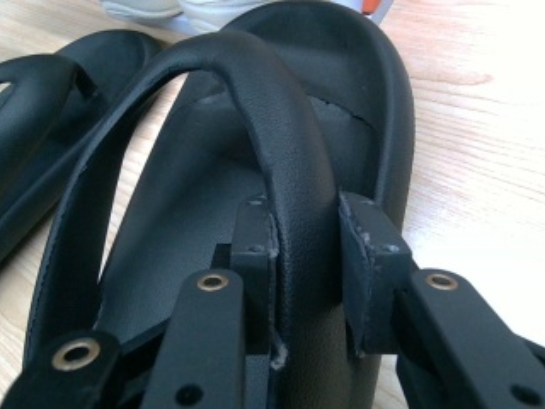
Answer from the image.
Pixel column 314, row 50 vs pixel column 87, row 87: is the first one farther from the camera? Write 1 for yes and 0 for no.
0
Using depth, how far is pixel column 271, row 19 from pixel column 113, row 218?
14.3 centimeters.
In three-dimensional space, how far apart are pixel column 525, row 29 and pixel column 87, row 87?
26.0 centimeters.
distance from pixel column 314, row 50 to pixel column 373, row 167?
8.0 centimeters.
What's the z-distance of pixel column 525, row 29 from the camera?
19.5 centimeters.
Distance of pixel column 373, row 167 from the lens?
12.9 centimeters.
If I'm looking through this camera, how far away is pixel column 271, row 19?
19.1 centimeters.
